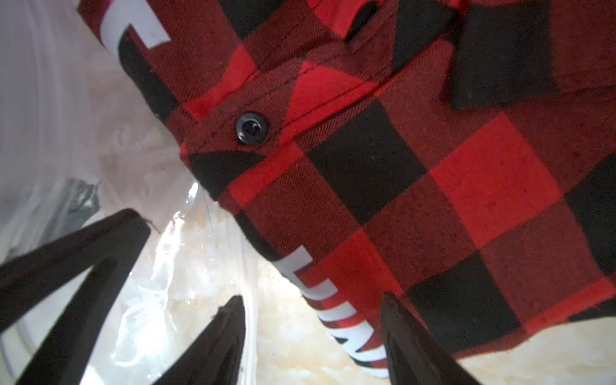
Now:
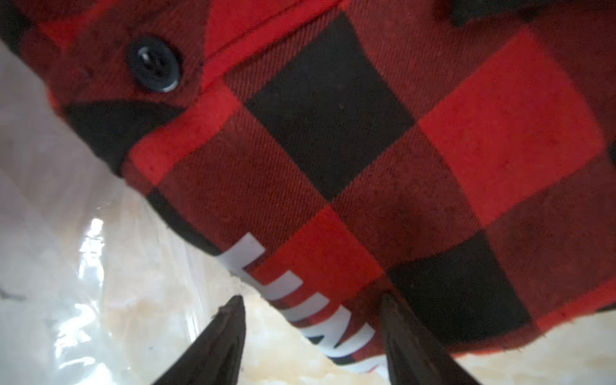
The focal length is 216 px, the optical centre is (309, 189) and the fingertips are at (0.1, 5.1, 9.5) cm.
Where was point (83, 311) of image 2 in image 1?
[152, 300]
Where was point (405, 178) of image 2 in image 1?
[419, 211]
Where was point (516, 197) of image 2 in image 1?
[502, 228]
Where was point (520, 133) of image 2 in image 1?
[502, 183]
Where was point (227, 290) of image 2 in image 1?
[266, 289]
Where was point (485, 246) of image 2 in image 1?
[481, 264]
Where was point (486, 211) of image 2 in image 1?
[479, 237]
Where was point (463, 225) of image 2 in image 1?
[463, 247]
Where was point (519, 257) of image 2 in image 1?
[507, 273]
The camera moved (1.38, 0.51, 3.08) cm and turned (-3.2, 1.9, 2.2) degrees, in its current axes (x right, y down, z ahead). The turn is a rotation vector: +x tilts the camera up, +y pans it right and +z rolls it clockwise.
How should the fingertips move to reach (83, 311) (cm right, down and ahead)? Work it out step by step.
Match in image 1: (152, 300)
Lens distortion: small
Without the rotation = (152, 300) rotated by (3.2, -1.9, -2.2) degrees = (150, 294)
Shift in x = 150 - 83 = 67 px
Pixels from centre = 150 - 309 = -159 px
Depth = (focal length · move right - pixels from centre · move ahead) / shift = (216 · 1.38 - (-159) · 3.08) / 67 = (298.08 - (-489.72)) / 67 = 787.8 / 67 = 11.8 cm
Right of the camera ≈ -12.4 cm
Down from the camera ≈ 6.2 cm
From the fingertips = (right, down, depth) - fingertips = (-12.4, 6.2, 11.8) - (0.1, 5.1, 9.5) = (-12.5, 1.1, 2.3) cm
Would the fingertips close on that exact spot? no
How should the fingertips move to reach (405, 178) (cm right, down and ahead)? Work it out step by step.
Match in image 1: (419, 211)
Lens distortion: small, but non-square pixels can throw off triangulation
Depth ≈ 8.2 cm
Right of the camera = (x - centre x) · depth / focal length = (405 - 309) · 8.2 / 216 = 3.6 cm
Down from the camera = (y - centre y) · depth / focal length = (178 - 189) · 8.2 / 216 = -0.4 cm
From the fingertips = (right, down, depth) - fingertips = (3.6, -0.4, 8.2) - (0.1, 5.1, 9.5) = (3.5, -5.5, -1.3) cm
Would the fingertips close on that exact spot? no
